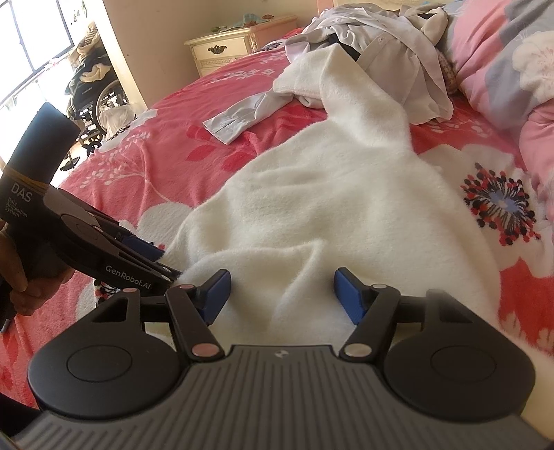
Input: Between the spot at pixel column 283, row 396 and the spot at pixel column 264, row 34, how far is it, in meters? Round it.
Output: ~1.32 meters
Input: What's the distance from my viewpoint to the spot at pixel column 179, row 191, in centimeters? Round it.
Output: ~32 centimeters
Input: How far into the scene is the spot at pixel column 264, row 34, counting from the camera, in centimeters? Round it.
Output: ~97 centimeters
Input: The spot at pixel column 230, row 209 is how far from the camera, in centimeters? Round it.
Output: ~22 centimeters
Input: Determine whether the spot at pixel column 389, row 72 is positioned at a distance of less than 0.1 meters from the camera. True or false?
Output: false
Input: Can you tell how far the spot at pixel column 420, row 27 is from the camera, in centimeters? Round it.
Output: ~32 centimeters
